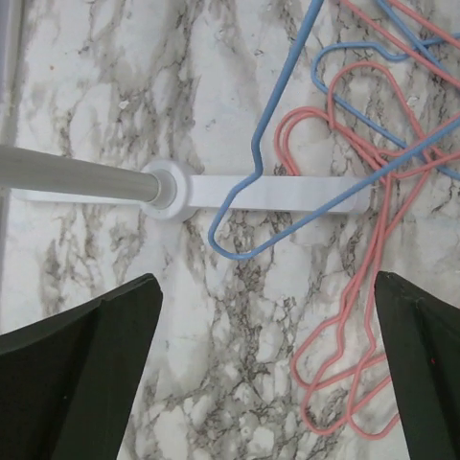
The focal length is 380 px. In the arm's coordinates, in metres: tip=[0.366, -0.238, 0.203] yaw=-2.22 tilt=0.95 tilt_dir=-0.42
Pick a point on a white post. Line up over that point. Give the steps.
White post: at (1, 165)
Spot straight below the gripper: (341, 264)
Gap right in the image: about -0.149 m
Gap up in the image: about 0.058 m
Image right, in the arm's axes = (cos(yaw), sin(yaw)) = (cos(-2.22), sin(-2.22)) = (-0.605, -0.797)
Image up, in the arm's axes = (-sin(yaw), cos(yaw)) = (0.797, -0.605)
Move = gap right * image right + gap up * image up = -0.149 * (-0.605, -0.797) + 0.058 * (0.797, -0.605) = (0.136, 0.084) m
New position = tip + move = (0.366, -0.238) + (0.136, 0.084) = (0.502, -0.154) m
Distance to move = sqrt(0.136^2 + 0.084^2) = 0.160 m
Lined up already (within 0.02 m)? 0.160 >= 0.02, so no
